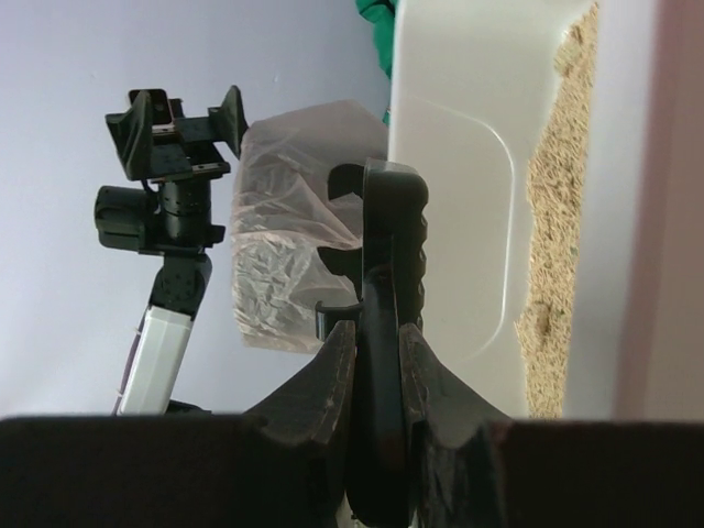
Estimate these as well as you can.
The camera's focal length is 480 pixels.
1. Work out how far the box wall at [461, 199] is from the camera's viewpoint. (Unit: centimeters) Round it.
It's about 41 cm away.
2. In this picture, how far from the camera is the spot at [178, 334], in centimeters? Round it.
Looks like 59 cm.
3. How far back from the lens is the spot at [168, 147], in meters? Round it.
The spot at [168, 147] sits about 0.49 m away.
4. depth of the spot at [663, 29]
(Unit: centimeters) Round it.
Somewhere near 10 cm.
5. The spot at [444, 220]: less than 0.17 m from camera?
Nope
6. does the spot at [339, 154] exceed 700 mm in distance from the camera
Nope
